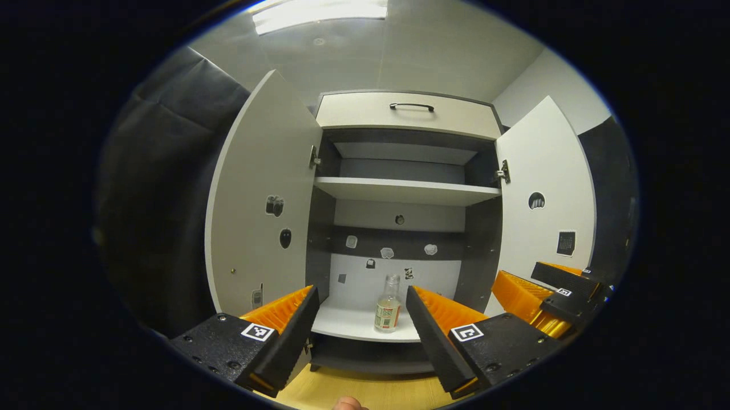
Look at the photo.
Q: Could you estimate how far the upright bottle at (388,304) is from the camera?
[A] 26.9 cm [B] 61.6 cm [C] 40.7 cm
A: C
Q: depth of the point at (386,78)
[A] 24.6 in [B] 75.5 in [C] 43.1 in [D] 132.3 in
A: C
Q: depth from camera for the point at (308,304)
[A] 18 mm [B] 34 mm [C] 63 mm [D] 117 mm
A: D
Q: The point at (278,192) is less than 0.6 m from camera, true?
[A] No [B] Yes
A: B
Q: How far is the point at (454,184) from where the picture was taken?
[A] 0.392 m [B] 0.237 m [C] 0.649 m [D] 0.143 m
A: A
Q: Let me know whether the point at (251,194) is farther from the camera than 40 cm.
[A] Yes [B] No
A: B
